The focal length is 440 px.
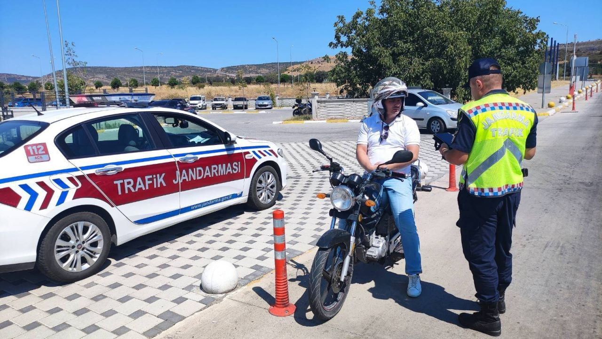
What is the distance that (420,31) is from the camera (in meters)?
23.3

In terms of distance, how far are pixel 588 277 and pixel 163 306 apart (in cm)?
403

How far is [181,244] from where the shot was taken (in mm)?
5621

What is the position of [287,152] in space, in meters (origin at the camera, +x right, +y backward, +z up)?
(-0.43, -13.70, 0.52)

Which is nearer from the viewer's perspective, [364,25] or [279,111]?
[364,25]

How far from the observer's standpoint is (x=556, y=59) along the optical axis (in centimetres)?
7288

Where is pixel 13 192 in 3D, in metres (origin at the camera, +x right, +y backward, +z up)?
(-2.62, -3.99, -0.21)

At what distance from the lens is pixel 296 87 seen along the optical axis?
72312mm

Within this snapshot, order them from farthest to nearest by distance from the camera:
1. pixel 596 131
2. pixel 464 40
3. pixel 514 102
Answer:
pixel 464 40 > pixel 596 131 > pixel 514 102

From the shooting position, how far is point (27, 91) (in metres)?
61.7

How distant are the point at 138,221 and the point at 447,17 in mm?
22254

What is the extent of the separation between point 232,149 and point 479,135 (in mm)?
3890

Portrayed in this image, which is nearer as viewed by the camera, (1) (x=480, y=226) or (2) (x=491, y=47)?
(1) (x=480, y=226)

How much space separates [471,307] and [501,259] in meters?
0.64

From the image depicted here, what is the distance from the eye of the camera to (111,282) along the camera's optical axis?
4547mm

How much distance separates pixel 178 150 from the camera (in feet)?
18.1

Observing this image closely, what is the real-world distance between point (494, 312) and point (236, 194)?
13.1 ft

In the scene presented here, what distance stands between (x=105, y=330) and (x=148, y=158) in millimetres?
2118

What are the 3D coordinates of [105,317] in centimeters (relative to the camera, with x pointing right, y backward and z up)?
(-171, -383, -129)

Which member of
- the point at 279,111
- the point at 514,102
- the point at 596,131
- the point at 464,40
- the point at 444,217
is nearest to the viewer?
the point at 514,102

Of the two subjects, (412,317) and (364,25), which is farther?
(364,25)

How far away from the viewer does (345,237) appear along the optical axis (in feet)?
11.5

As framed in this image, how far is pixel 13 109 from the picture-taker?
27.4 meters
